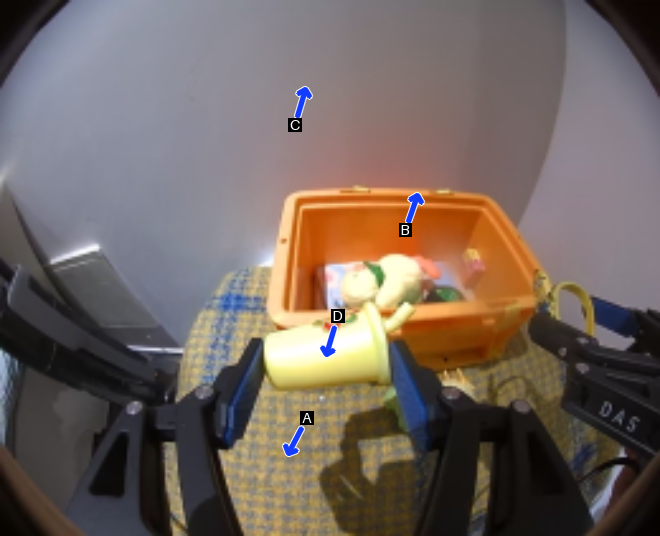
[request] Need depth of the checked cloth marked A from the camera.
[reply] About 22.5 centimetres.
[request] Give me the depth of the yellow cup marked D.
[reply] About 10.8 centimetres.
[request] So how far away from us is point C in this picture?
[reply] About 25.3 centimetres.
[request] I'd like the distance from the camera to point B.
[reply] About 31.3 centimetres.
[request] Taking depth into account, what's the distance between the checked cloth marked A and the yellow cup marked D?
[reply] About 20.3 centimetres.
